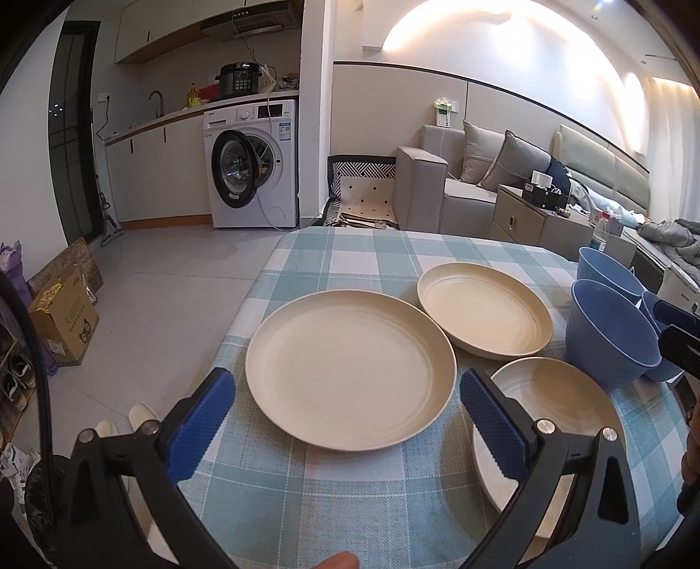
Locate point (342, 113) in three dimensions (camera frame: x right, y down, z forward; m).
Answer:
(-0.038, -1.343, 1.715)

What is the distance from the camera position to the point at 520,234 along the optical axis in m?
0.907

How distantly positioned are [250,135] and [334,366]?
5.121ft

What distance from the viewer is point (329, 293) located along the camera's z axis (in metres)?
0.320

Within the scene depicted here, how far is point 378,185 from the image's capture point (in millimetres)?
2025

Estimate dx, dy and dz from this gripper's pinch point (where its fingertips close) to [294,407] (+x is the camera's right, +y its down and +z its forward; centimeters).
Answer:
(-4.7, 6.7, 8.5)

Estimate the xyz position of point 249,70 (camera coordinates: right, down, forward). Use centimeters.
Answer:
(-63.0, -140.8, 119.5)

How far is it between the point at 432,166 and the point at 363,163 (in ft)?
2.795

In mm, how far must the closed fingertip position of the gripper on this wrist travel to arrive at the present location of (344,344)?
157

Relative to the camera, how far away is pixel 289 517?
0.444ft

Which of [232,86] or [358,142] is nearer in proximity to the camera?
[232,86]

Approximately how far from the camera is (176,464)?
53mm

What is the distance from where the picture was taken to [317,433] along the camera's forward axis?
7.75 inches

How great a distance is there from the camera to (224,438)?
0.182 meters

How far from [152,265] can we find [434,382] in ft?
5.498

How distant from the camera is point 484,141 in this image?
57.94 inches

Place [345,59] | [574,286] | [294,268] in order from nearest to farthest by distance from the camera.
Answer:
[574,286] → [294,268] → [345,59]

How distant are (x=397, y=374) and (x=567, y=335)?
0.735 feet

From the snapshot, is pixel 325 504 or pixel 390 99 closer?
pixel 325 504

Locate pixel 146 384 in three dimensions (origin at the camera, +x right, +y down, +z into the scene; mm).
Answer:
(-676, 315, 673)

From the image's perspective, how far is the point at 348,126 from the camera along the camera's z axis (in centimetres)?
177.7

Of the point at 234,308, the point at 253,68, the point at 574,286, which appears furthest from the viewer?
the point at 253,68

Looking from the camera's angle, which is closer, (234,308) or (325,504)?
(325,504)

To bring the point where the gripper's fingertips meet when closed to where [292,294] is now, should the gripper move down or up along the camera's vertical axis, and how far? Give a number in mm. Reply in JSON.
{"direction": "up", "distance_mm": 30}

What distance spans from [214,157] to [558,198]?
71.09 inches

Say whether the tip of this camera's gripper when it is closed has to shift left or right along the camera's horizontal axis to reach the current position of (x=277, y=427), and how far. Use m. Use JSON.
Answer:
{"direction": "left", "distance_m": 0.059}

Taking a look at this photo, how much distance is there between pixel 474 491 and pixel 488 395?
143mm
